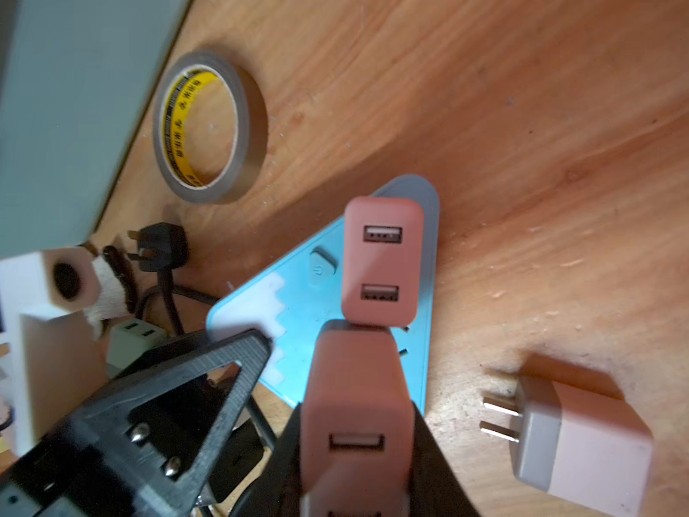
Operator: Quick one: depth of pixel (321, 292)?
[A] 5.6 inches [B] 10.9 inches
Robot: A
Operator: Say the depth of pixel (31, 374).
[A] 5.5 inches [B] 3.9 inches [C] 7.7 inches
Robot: A
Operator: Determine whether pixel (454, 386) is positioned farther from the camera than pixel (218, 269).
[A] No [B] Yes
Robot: A
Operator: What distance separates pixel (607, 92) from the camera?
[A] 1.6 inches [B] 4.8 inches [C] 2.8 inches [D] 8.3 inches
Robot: B
